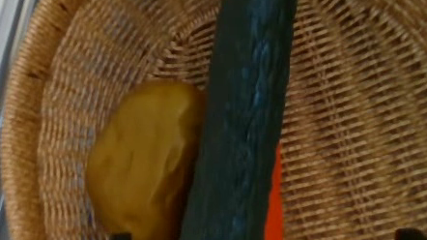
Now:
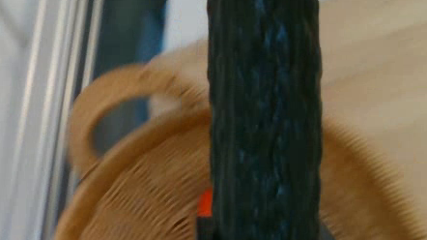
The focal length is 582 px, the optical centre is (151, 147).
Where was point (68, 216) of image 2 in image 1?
out of view
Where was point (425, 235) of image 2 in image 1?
out of view
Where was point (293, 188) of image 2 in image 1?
moved
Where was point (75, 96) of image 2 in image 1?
out of view
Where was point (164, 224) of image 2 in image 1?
[176, 30]
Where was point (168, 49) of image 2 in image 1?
out of view
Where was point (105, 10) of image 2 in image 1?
out of view
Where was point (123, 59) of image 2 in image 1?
out of view
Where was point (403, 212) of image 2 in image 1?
out of view
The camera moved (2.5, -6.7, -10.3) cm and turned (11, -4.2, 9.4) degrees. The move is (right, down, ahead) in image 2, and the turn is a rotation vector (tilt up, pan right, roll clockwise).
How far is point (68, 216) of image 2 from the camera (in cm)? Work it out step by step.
Match in image 1: out of view, so can't triangulate
Depth ~ 43.2 cm
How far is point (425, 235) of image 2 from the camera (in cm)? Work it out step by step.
Match in image 1: out of view, so can't triangulate
Depth ~ 33.1 cm
